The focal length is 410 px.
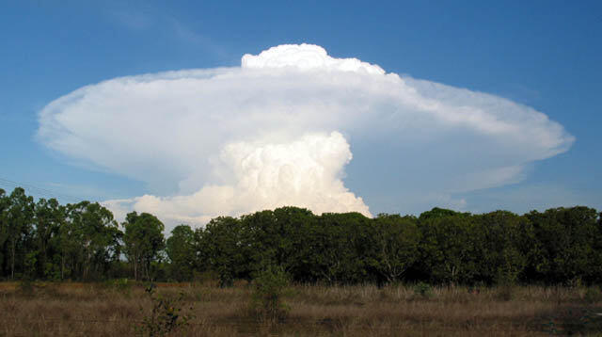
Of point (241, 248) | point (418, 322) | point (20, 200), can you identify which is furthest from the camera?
point (20, 200)

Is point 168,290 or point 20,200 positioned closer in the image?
point 168,290

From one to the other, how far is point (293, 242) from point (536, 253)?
14.1 m

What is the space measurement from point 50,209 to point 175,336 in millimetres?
48383

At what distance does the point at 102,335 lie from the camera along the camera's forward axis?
1010 cm

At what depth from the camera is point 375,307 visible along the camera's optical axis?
609 inches

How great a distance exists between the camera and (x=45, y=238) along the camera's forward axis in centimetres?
4894

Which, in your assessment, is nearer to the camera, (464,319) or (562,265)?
(464,319)

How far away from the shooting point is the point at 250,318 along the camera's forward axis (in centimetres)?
1349

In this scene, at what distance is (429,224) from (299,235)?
8115 millimetres

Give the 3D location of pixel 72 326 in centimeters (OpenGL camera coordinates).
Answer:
(-620, -428, -1127)

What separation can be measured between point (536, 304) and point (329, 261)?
1159 centimetres

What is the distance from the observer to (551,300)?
1809 cm

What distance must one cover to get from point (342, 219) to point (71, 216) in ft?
124

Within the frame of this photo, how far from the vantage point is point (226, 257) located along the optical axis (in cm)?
2647

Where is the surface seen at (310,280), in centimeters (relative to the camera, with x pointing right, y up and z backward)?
(63, -722, -2664)

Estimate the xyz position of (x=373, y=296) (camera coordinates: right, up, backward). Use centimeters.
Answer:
(336, -591, -1909)

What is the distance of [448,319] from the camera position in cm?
1306

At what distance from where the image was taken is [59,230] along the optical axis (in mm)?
47844

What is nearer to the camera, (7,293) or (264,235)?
(7,293)

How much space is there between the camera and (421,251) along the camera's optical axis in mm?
25172

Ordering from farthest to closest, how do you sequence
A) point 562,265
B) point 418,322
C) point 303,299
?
point 562,265, point 303,299, point 418,322

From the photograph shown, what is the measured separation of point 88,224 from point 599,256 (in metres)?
48.6
